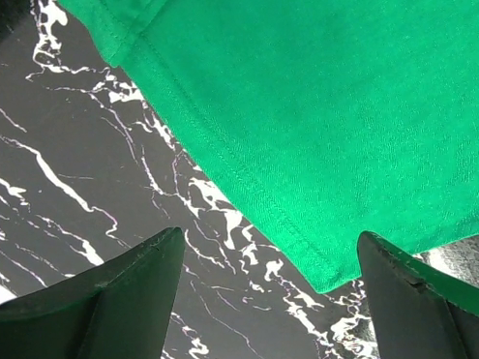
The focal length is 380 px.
the green cloth seen at column 395, row 96 side relative to gripper (left/right) = Right
camera depth of the green cloth seen at column 395, row 96 = 18.1 centimeters
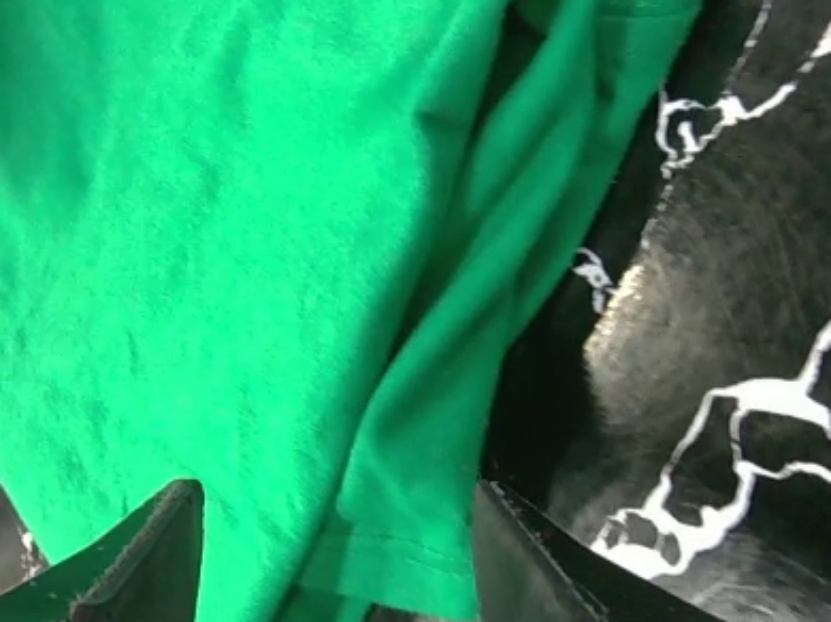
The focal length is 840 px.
camera depth of the green cloth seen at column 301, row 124 = 17.3 centimeters
